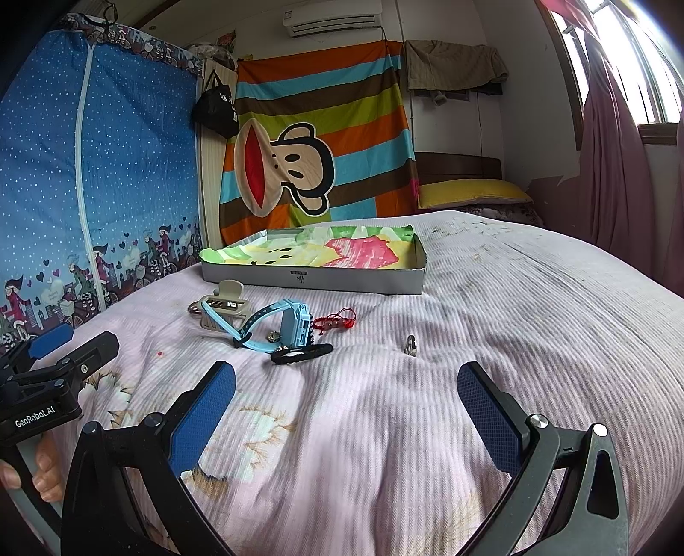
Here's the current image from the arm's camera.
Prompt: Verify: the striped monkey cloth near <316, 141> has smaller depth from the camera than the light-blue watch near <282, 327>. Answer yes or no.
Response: no

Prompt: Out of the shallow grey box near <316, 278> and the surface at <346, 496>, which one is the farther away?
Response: the shallow grey box near <316, 278>

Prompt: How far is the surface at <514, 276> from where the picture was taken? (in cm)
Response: 29.0 centimetres

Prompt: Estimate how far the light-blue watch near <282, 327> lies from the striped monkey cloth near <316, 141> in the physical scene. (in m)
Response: 1.684 metres

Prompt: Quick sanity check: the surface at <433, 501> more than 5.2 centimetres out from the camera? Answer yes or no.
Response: yes

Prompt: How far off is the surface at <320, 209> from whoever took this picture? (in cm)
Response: 158.5 centimetres

